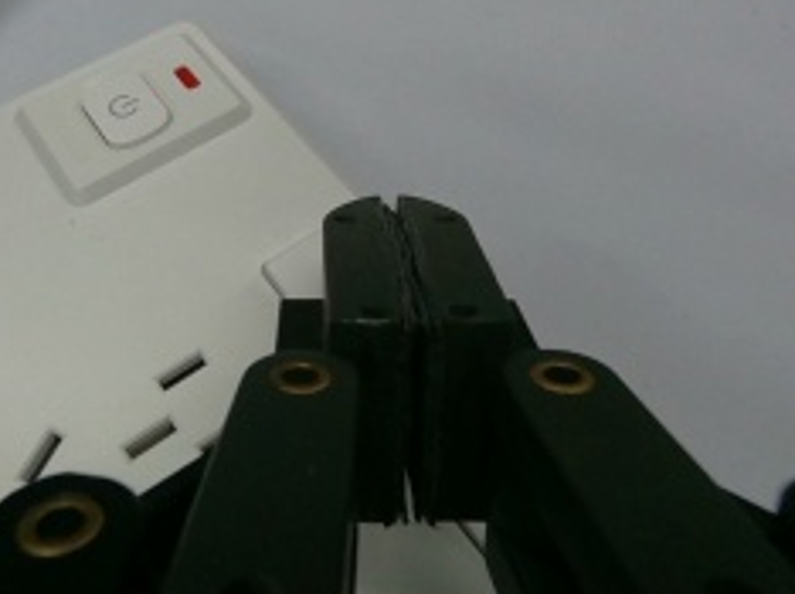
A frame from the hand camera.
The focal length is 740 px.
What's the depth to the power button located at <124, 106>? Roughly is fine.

14 centimetres

